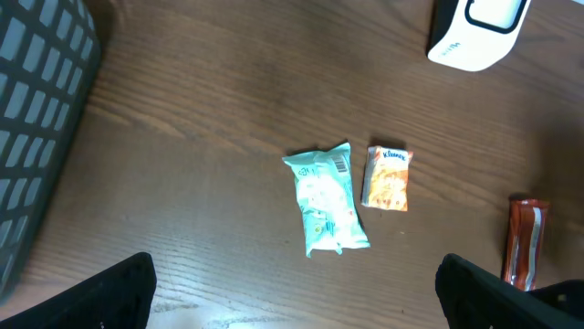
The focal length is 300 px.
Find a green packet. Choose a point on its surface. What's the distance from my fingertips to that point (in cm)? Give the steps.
Where the fingertips would meet: at (291, 270), depth ≈ 9.5 cm
Green packet: at (321, 168), depth ≈ 33.5 cm
Ahead = object depth − fingertip depth = 33.5 − 9.5 = 24.0 cm
Right of the fingertips ≈ 3.2 cm
Down from the fingertips ≈ -3.0 cm
Total distance = √(ahead² + right² + down²) = √(24.0² + 3.2² + (-3.0)²) = 24.4 cm
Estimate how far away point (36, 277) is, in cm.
30.9
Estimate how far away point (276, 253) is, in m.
0.355
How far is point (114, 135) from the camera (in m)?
0.330
